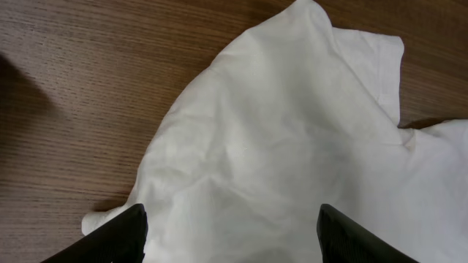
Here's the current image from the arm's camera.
1. How far to go forward till I'm level with the white cloth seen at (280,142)? Roughly is fine. Use a full sentence.
In the pointing direction, the distance still to close between the jaws and the white cloth is 4in.
2. The gripper must shift which way to line up with the white cloth, left or right? Use a full sentence.
Measured against the claw, the white cloth lies right.
